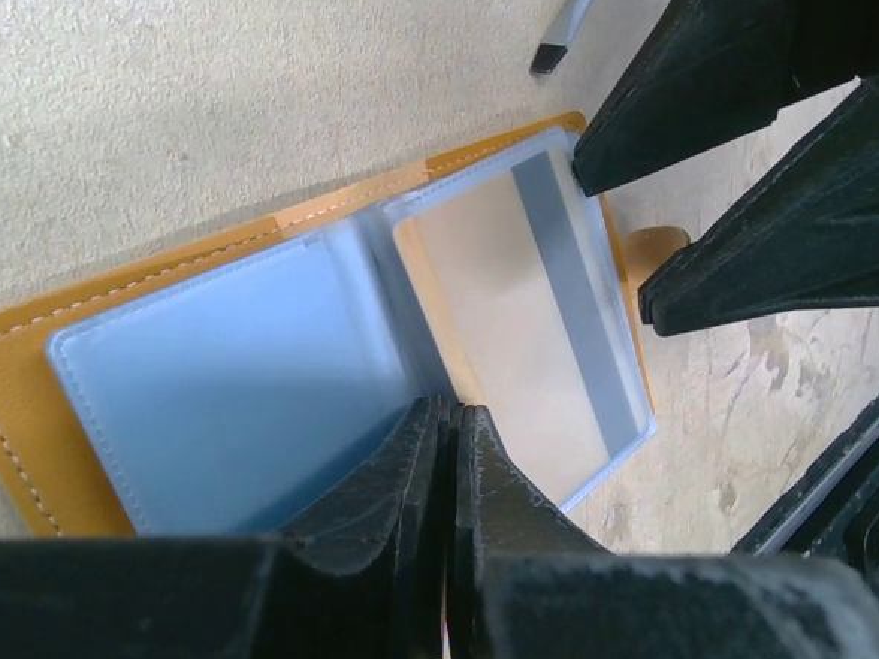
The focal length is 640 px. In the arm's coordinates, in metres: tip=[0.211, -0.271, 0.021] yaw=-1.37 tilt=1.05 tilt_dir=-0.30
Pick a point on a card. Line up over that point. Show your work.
Card: pixel (522, 322)
Where the gripper would land: (418, 409)
Error right in the picture ~ 0.019 m
Error up in the picture ~ 0.022 m
Picture right, in the arm's axes = (cos(yaw), sin(yaw)) = (cos(-1.37), sin(-1.37)) = (0.199, -0.980)
Picture up, in the arm's axes = (-sin(yaw), cos(yaw)) = (0.980, 0.199)
Move = error right * picture right + error up * picture up = 0.019 * (0.199, -0.980) + 0.022 * (0.980, 0.199) = (0.025, -0.014) m
New position = tip + move = (0.211, -0.271) + (0.025, -0.014) = (0.236, -0.285) m
Length of the move = sqrt(0.025**2 + (-0.014)**2) = 0.029 m
Already lined up (within 0.02 m)? 0.029 >= 0.02, so no
